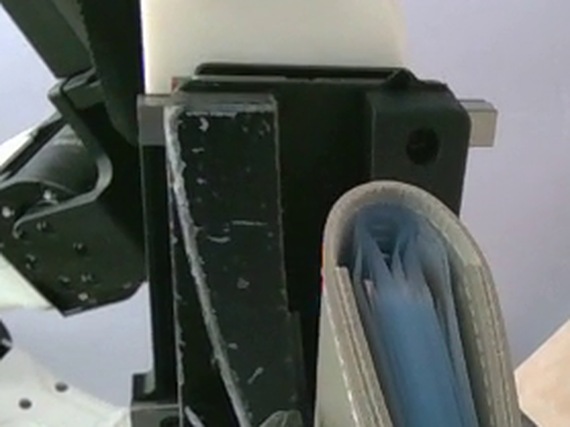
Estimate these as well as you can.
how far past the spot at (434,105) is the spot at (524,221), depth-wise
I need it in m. 0.552
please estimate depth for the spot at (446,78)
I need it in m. 0.706
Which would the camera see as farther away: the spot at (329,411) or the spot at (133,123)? spot at (133,123)
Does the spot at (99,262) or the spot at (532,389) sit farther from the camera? spot at (532,389)
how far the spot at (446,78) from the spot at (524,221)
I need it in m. 0.139
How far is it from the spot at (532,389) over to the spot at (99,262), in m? 0.455
